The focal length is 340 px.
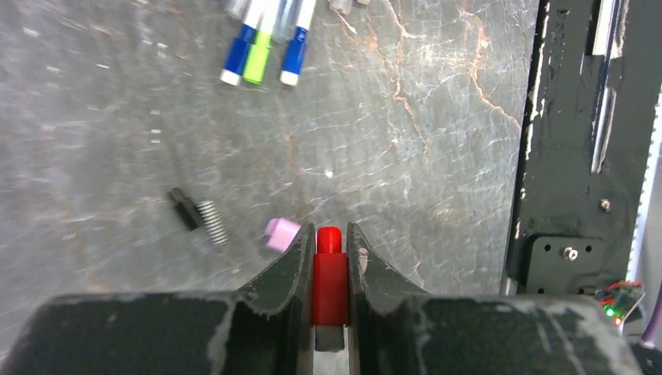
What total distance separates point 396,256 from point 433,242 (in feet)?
0.112

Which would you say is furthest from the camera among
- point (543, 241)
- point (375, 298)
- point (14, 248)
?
point (543, 241)

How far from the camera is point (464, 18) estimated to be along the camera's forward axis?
0.262 m

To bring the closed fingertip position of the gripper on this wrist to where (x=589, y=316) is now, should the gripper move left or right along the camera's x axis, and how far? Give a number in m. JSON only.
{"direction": "right", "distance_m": 0.027}

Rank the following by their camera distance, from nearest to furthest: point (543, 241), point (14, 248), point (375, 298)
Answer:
point (375, 298), point (14, 248), point (543, 241)

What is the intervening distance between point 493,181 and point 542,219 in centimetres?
5.9

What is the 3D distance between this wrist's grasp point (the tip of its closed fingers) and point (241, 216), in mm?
134

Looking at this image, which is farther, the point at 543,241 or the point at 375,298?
the point at 543,241

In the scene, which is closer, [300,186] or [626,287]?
[300,186]

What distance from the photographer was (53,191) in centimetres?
24.3

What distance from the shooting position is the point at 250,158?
0.843 feet

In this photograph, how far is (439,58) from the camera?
26.4 centimetres

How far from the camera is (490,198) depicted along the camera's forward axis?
0.939 ft

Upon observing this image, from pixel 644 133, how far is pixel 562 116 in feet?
0.260

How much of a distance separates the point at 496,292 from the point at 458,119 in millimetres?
157

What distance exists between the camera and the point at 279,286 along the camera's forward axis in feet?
0.268

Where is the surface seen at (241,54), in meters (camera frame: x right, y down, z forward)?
(-0.066, -0.094, 0.235)

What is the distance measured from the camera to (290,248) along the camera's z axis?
0.111 m

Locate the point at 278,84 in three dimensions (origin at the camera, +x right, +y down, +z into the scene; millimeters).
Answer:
(-43, -78, 252)

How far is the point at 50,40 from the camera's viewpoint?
229 mm

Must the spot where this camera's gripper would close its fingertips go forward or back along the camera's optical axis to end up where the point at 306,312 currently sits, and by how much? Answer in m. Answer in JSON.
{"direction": "back", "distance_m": 0.066}

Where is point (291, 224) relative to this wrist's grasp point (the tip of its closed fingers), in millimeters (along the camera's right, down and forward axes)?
(-32, 9, 106)

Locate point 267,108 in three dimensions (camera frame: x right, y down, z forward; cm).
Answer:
(-5.2, -6.0, 25.3)

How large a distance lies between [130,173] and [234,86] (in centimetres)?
10.0

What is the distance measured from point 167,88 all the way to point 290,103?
89mm

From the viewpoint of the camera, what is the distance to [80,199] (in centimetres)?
24.6

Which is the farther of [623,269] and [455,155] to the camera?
[623,269]
